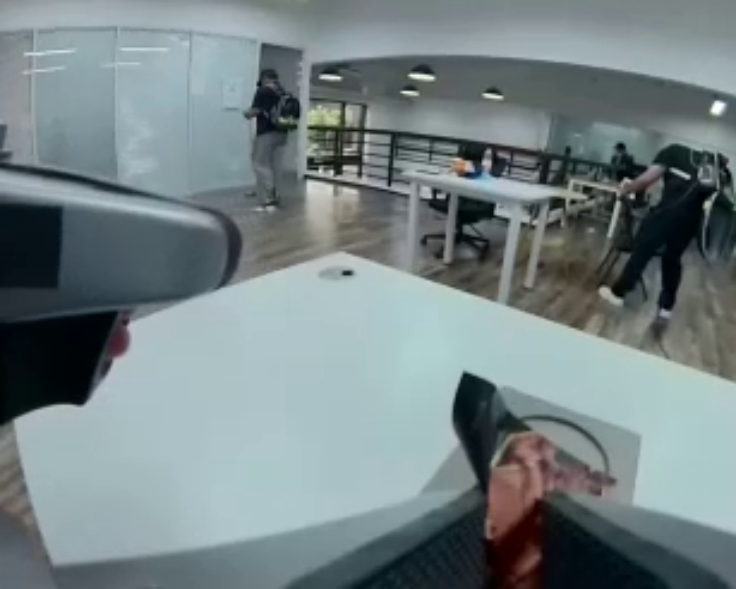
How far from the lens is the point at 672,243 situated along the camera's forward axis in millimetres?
1828

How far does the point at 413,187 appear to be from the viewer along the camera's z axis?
2326 millimetres

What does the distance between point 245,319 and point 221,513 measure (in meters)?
0.300

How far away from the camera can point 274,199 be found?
15.543 feet

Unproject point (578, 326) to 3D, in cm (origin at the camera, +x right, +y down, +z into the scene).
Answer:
(122.3, 18.9, 188.3)

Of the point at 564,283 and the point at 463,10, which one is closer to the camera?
the point at 564,283

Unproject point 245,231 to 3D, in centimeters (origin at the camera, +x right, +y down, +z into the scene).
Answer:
(-121.1, -61.3, 377.0)

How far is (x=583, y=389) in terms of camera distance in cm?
34.5

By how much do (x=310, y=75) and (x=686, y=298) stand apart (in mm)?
6336

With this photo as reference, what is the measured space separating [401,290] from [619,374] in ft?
1.176

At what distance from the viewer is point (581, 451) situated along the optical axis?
0.634ft

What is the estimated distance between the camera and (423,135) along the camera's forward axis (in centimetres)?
538.8

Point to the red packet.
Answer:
[511, 535]

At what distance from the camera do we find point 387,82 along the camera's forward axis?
558.0 centimetres

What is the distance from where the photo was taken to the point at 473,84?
15.993ft

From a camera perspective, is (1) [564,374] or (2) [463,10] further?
(2) [463,10]

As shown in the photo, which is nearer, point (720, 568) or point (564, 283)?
point (720, 568)

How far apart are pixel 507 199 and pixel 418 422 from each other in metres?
1.809
